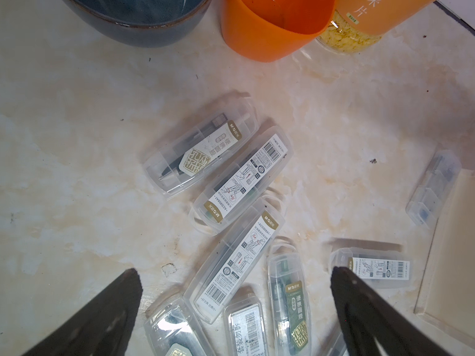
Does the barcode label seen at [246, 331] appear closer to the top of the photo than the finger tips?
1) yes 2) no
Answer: 2
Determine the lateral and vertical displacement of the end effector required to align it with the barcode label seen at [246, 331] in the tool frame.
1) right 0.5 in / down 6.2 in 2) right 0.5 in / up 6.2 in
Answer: 1
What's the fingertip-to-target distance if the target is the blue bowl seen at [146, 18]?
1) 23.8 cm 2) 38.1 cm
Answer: 1
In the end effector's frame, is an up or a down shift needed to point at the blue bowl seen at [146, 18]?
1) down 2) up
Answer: 2
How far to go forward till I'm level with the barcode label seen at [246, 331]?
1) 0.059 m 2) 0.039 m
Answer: 1
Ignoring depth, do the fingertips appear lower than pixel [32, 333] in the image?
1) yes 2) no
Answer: 2
